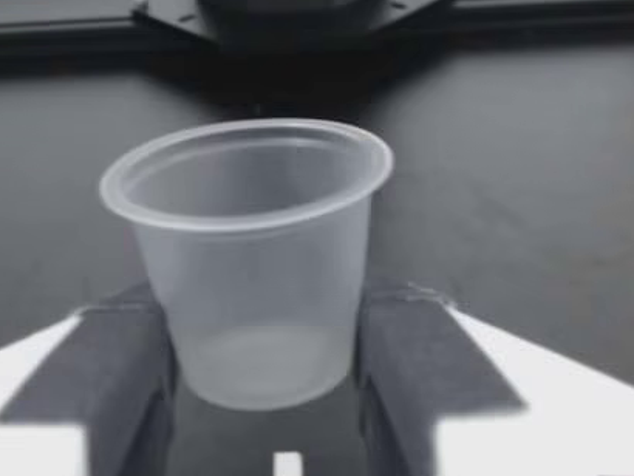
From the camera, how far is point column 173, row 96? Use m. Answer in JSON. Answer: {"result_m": 0.561}
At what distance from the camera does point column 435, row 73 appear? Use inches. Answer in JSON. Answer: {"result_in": 22.2}
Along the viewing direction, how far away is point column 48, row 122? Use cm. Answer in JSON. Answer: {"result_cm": 54.4}
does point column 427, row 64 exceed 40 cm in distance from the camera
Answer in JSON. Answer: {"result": true}
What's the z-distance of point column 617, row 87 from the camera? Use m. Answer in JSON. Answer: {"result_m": 0.539}
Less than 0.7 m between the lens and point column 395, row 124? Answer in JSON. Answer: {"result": true}
